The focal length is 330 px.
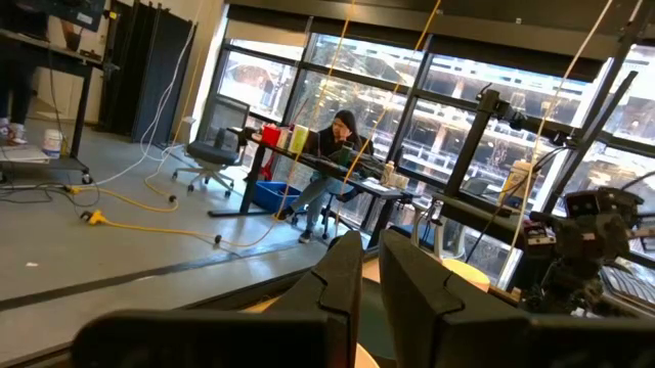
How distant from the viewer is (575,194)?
0.57 meters

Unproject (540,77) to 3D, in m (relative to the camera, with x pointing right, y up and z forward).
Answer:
(1.947, 1.025, 3.033)

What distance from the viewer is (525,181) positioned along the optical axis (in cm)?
129.2

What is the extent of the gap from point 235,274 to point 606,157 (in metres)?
3.10

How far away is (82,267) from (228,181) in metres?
2.07

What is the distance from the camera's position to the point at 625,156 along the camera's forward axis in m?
2.68

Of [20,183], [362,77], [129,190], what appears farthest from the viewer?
[362,77]

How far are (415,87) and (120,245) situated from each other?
3042 mm

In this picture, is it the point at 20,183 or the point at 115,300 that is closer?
the point at 115,300

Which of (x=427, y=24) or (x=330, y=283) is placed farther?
(x=427, y=24)

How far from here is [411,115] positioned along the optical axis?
3600 mm

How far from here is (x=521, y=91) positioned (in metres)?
3.11

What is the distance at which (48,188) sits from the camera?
2404 millimetres

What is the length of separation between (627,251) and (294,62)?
4.23 metres

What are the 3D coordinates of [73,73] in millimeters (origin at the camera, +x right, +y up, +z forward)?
(-1906, 850, 2422)

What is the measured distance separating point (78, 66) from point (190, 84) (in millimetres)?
2175

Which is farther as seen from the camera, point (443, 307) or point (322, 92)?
point (322, 92)

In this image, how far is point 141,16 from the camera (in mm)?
4029

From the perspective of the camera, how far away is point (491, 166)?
3262 millimetres

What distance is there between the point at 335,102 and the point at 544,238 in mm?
3612

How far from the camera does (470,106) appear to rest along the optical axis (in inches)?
130.41

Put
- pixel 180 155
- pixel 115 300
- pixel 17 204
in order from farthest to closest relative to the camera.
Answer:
pixel 180 155 → pixel 17 204 → pixel 115 300

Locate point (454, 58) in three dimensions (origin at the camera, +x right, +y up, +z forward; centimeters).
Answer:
(128.2, 133.0, 339.2)
